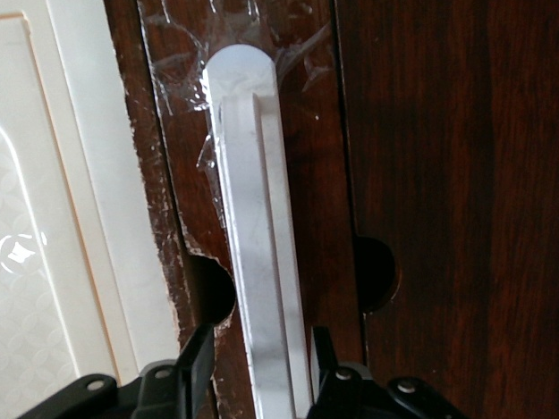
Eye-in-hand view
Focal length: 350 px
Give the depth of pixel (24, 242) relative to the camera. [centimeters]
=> Around 17.8cm.
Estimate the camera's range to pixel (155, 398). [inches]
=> Around 3.7in.
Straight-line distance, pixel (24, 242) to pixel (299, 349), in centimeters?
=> Around 14.9cm.
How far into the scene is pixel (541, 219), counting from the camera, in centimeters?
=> Around 16.1cm.
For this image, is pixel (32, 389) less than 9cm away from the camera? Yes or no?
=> No.
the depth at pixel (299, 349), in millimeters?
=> Around 155mm.
